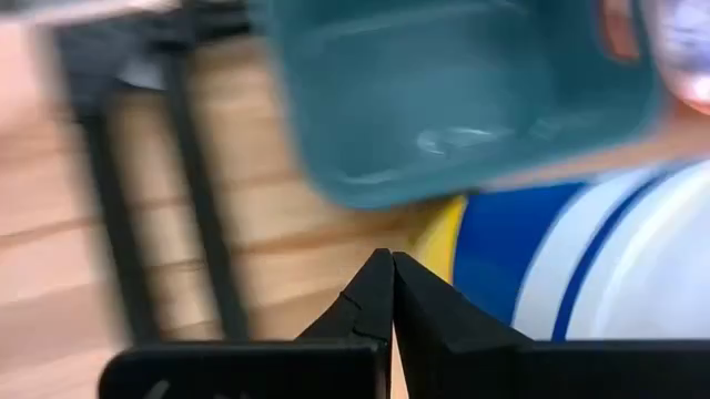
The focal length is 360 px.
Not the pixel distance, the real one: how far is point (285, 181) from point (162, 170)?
They're about 8.1 cm apart.

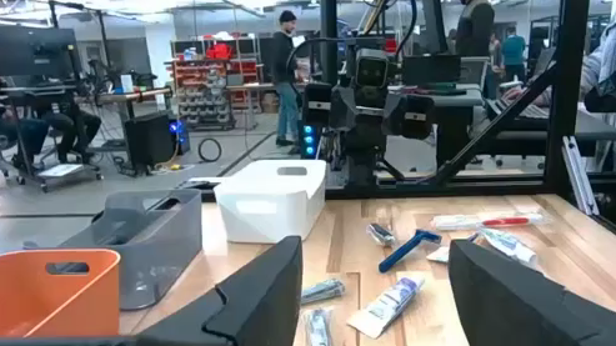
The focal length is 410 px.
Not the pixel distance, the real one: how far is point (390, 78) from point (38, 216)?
They're about 282.9 cm apart.

